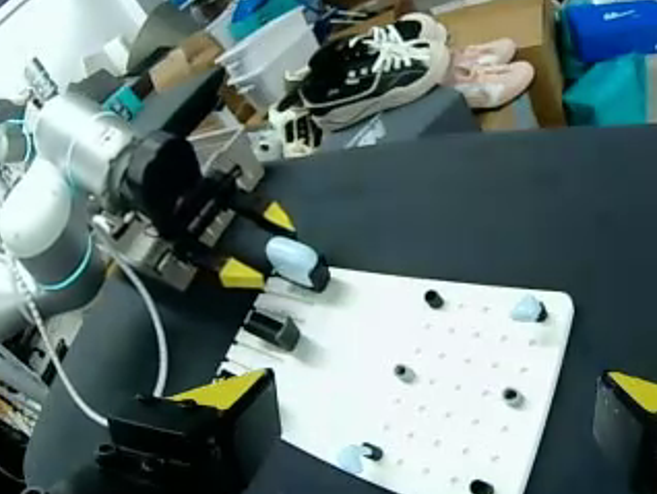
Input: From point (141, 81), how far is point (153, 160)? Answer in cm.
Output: Estimated: 262.9 cm.
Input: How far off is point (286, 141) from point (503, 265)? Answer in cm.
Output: approx 79.2 cm
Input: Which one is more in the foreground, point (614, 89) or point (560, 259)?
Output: Closer: point (560, 259)
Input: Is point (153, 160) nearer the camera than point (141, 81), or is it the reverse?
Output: Closer: point (153, 160)
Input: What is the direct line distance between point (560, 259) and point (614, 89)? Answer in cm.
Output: It comes to 99.1 cm.
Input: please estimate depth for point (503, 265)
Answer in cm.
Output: Estimated at 30.9 cm.
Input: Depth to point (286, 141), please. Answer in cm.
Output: Roughly 101.8 cm from the viewpoint.
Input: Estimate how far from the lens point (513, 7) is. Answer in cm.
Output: It's about 108.1 cm away.
